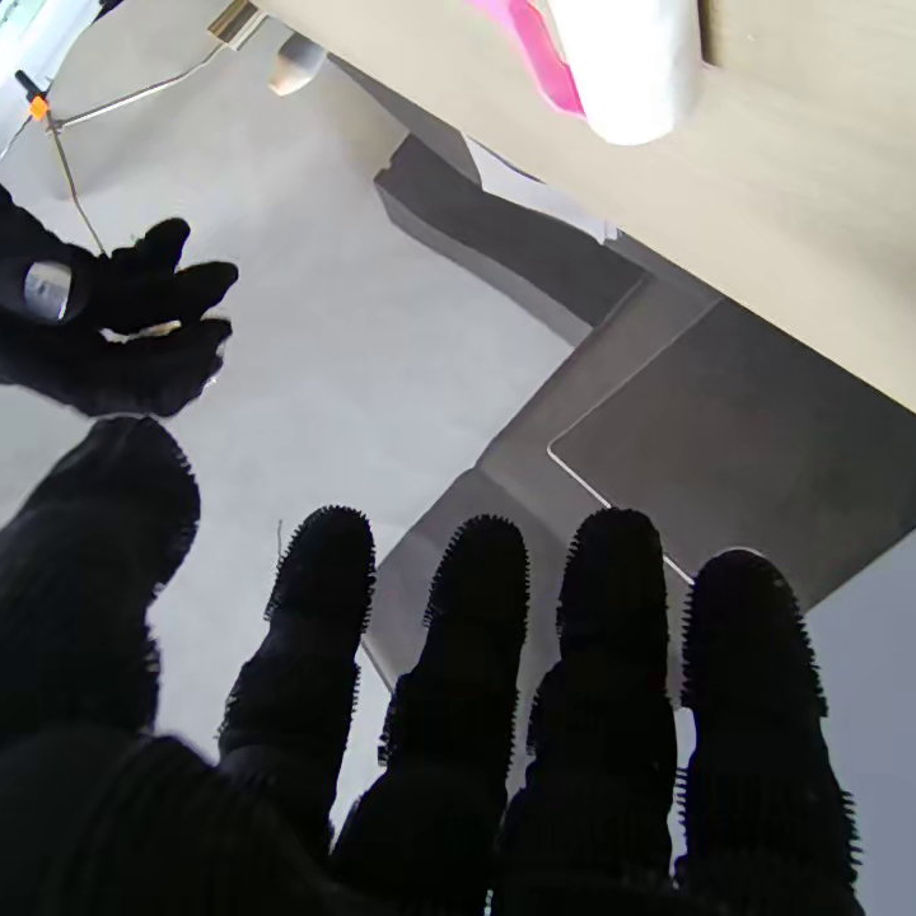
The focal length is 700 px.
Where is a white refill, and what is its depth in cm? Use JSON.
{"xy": [632, 40], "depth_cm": 22.6}
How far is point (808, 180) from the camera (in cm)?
27.4
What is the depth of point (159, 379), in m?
0.267
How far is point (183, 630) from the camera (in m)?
0.661
